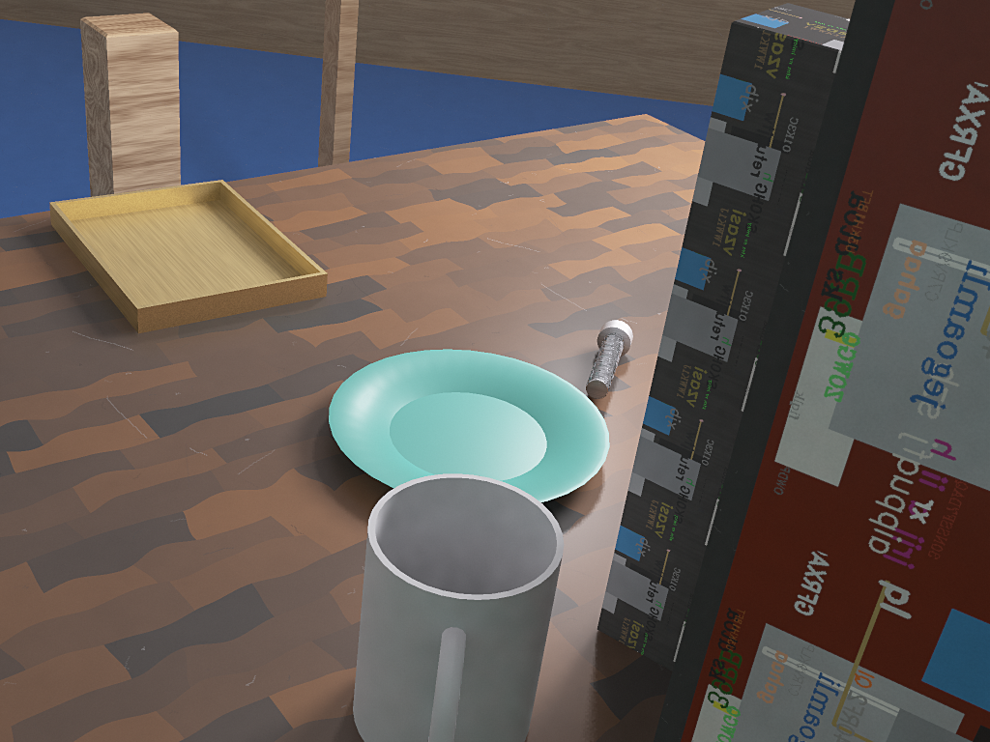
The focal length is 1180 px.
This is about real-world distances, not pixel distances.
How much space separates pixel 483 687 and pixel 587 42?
3932 millimetres

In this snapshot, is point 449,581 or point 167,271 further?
point 167,271

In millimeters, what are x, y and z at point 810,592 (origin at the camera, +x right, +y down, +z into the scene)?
(93, 65, 347)

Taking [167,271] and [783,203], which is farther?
[167,271]

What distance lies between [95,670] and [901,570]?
38.4 centimetres

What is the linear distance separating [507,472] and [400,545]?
0.609ft

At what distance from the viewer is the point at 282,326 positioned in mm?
849

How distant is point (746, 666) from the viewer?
370mm

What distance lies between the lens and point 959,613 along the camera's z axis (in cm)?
32.5

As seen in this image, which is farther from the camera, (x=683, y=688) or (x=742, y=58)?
(x=742, y=58)

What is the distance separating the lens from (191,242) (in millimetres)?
938

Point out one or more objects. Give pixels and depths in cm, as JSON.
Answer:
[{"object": "plate", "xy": [469, 422], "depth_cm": 76.3}, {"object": "tray", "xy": [185, 254], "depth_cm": 91.9}]

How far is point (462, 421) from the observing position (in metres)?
0.76

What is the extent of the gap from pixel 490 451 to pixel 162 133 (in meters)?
1.31

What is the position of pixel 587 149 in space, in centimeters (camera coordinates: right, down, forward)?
(9.7, -23.3, 124.3)

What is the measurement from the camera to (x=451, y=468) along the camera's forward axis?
0.72 m

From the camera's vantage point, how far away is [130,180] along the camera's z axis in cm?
186.6

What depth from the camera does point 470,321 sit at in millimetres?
889
